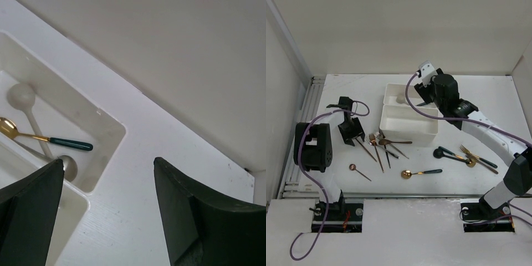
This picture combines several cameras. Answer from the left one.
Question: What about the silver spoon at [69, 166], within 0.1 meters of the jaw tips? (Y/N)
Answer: N.

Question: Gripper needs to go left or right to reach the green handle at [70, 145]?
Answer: The answer is left.

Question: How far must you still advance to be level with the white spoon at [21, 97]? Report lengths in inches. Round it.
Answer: About 9 inches along the axis.

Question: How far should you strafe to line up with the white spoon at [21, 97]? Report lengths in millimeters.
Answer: Approximately 160 millimeters to the left.

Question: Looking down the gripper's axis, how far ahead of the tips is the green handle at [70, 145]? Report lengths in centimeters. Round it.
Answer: 17 centimeters.

